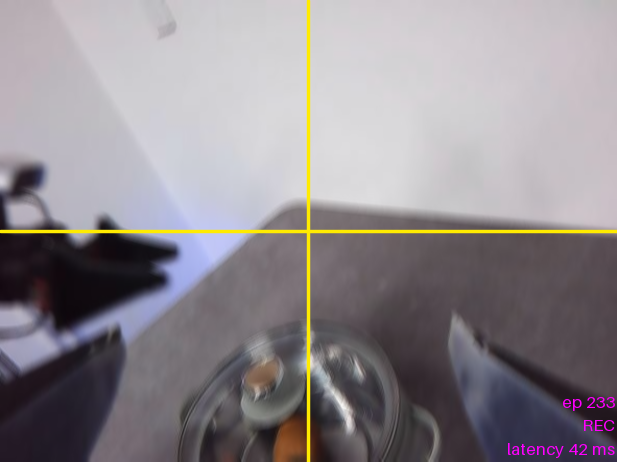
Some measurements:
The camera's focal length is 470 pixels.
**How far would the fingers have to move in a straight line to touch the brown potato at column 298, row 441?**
384 mm.

